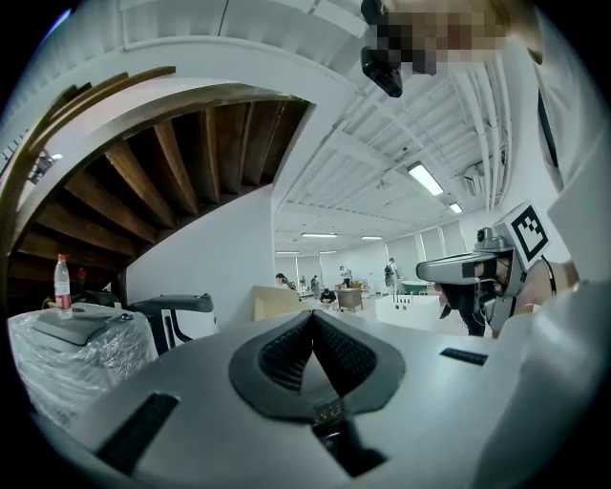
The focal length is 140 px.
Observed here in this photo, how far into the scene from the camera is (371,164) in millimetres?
1501

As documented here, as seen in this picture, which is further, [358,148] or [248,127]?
[358,148]

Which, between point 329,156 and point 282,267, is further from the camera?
point 282,267

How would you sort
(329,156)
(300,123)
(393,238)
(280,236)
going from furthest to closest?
(393,238), (280,236), (329,156), (300,123)

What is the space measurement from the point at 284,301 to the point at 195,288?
993 mm

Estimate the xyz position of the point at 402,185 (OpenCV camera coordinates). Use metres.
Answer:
(1.767, -1.034, 2.267)

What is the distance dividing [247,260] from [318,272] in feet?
15.11

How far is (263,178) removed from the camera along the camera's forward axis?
1.81 meters

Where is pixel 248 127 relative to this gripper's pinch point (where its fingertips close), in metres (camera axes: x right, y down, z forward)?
(-0.442, -0.909, 0.754)

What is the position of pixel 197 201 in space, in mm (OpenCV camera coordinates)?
(-1146, -416, 1261)

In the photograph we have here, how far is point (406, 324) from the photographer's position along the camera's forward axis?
8.575 feet

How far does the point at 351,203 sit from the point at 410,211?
196.7 centimetres

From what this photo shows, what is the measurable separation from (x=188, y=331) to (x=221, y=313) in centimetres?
59.8

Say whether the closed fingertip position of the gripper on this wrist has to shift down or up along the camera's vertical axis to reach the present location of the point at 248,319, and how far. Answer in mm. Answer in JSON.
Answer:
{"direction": "down", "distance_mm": 874}

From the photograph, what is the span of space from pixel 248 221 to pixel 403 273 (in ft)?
18.79

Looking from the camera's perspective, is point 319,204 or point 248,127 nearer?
point 248,127

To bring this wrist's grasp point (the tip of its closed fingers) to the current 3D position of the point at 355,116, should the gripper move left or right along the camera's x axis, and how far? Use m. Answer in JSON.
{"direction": "right", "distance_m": 0.354}

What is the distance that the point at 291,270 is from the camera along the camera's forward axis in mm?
5876

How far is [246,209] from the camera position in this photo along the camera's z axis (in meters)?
1.73

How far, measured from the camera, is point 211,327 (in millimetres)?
966

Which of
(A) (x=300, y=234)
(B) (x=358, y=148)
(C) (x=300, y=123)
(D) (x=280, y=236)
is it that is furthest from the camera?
(D) (x=280, y=236)

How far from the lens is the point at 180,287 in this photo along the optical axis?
1.20 m

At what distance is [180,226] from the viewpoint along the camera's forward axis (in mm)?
1255

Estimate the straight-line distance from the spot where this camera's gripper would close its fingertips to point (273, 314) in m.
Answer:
1.17

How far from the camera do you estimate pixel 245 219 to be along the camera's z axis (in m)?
1.71

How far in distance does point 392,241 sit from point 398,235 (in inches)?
12.88

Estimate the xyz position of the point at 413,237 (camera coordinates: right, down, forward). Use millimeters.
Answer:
(4153, -166, 4812)
